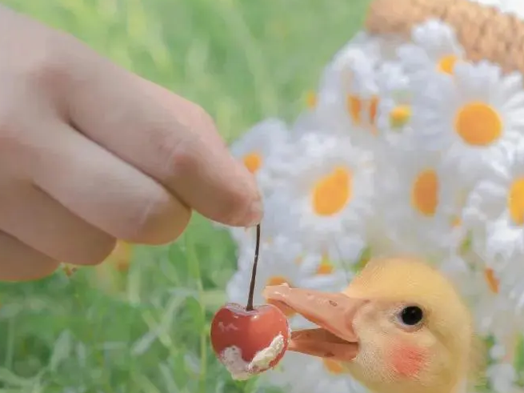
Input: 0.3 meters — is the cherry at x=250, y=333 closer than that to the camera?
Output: no
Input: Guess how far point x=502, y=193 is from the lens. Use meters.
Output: 0.542 meters from the camera.
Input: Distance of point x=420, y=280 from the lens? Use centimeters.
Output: Looks like 44.1 centimeters.
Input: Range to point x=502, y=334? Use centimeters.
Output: Roughly 56.4 centimeters from the viewpoint.
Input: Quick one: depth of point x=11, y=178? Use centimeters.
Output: About 40.2 centimeters.
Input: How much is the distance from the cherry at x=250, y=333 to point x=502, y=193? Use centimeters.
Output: Straight line: 15.9 centimeters.
